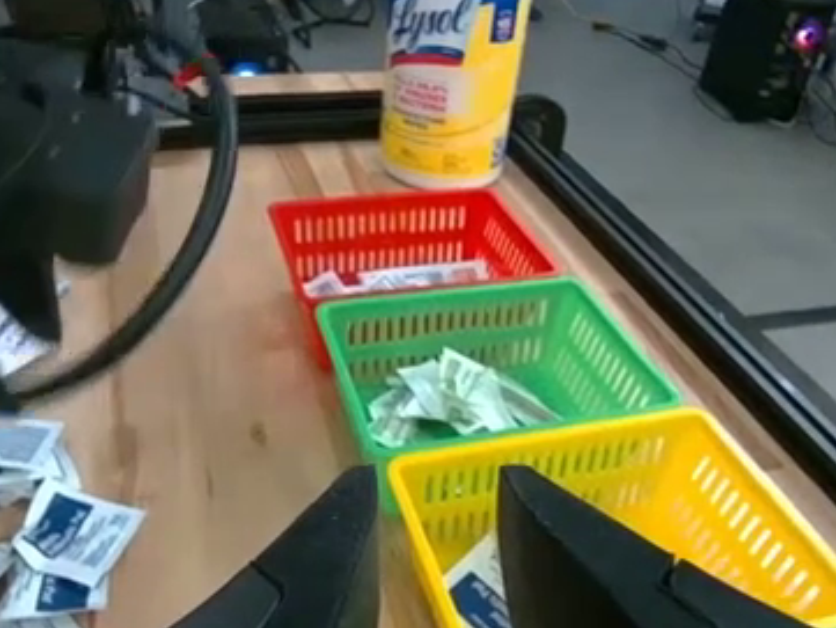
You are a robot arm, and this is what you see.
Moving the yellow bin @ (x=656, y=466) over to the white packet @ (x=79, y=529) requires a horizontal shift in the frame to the left.
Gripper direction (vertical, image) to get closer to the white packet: down.
